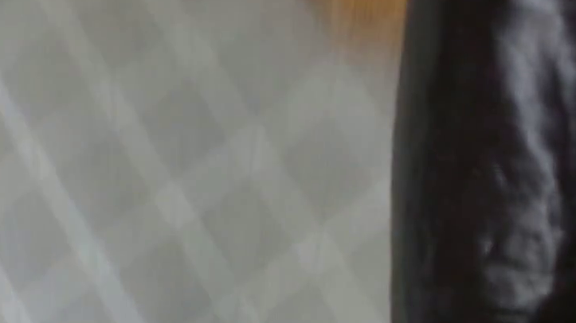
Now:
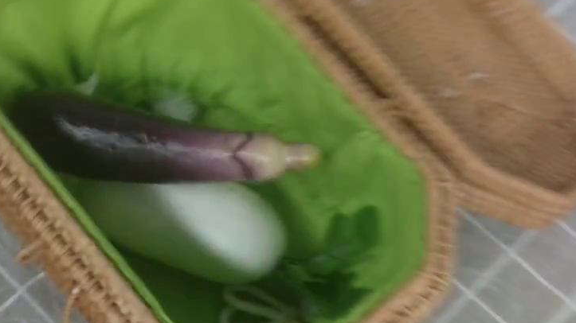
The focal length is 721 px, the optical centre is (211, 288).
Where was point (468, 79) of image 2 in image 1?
out of view
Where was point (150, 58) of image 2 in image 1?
out of view
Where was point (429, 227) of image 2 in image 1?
out of view
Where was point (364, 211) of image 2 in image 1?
out of view
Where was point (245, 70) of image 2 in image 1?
out of view
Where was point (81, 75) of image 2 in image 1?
out of view
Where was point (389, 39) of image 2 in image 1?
out of view
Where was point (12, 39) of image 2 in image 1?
out of view
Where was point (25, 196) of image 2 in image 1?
out of view
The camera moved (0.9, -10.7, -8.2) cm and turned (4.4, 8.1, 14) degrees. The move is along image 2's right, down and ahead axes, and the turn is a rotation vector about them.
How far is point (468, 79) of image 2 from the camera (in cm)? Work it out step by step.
Same point in image 1: out of view, so can't triangulate
Estimated depth ≈ 49.1 cm
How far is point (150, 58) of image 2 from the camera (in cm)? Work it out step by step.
Same point in image 1: out of view, so can't triangulate
Estimated depth ≈ 42.3 cm
